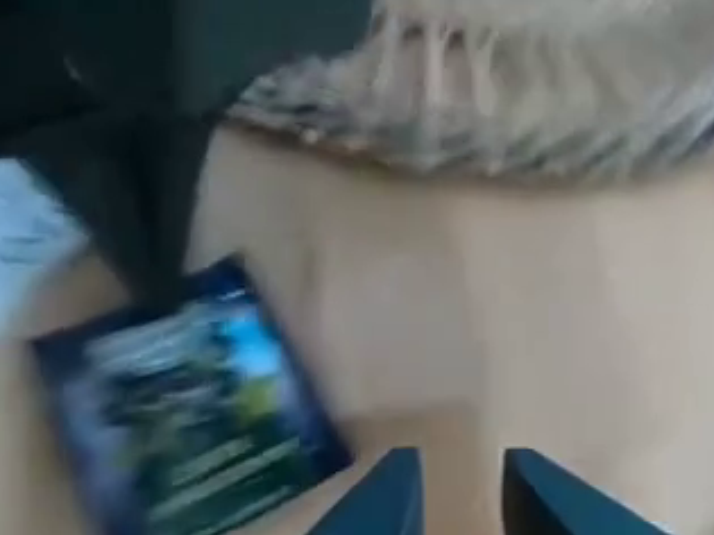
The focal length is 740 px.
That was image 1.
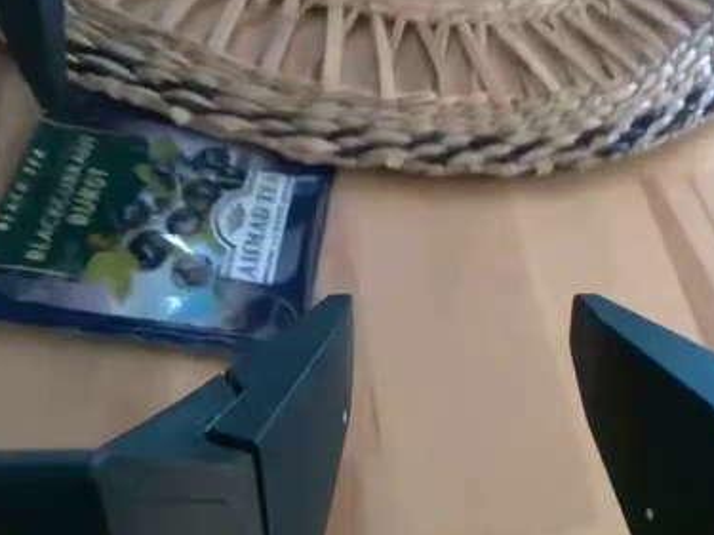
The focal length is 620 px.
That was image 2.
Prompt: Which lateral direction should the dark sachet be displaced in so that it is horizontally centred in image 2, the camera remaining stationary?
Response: Right

